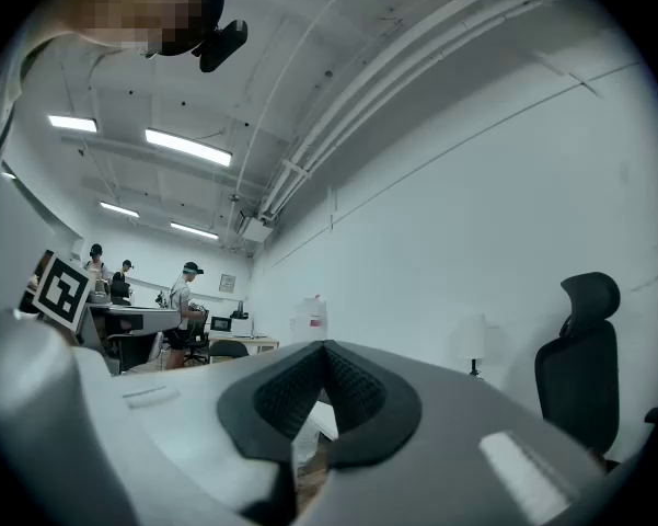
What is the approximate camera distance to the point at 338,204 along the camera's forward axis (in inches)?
74.16

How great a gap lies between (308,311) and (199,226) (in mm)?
4690

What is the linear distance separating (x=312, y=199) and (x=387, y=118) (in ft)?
5.159

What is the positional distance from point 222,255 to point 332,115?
554.5 cm

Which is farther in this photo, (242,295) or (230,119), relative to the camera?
(242,295)

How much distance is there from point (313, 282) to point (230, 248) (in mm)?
4606

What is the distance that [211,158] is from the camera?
162.8 cm

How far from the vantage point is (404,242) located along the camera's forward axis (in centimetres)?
108.2

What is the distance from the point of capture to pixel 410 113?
3.884 ft

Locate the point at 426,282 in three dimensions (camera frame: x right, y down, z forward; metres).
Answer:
(0.576, 0.117, 0.904)

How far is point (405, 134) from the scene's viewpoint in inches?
47.58

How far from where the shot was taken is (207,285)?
4.712 metres

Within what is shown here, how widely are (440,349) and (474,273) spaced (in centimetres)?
42.8

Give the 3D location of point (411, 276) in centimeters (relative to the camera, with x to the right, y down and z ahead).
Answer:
(52.0, 8.9, 99.3)

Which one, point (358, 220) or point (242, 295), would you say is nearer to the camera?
point (358, 220)

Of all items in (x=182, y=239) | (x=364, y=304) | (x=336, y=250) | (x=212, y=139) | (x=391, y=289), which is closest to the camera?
(x=391, y=289)

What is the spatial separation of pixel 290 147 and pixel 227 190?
200.3 centimetres

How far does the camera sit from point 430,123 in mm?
991

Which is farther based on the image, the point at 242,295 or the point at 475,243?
the point at 242,295

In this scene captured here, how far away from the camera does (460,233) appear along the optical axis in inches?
30.77

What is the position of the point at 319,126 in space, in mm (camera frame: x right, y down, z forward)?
(-83, -1291, 1287)

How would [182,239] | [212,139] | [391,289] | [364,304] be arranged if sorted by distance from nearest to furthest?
[391,289]
[364,304]
[212,139]
[182,239]

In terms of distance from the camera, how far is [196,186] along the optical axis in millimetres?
2814
